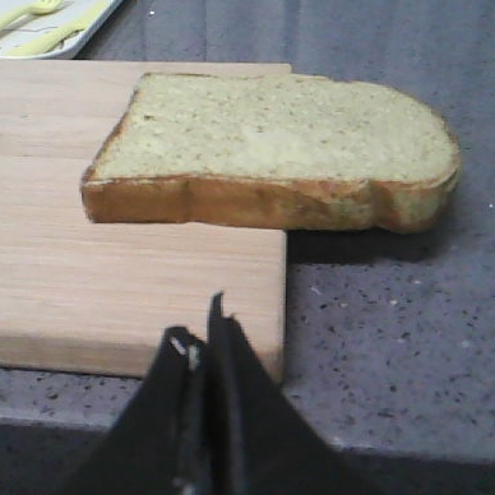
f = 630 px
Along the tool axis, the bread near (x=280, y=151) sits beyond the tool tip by 144 millimetres.
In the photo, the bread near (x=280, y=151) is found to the right of the gripper.
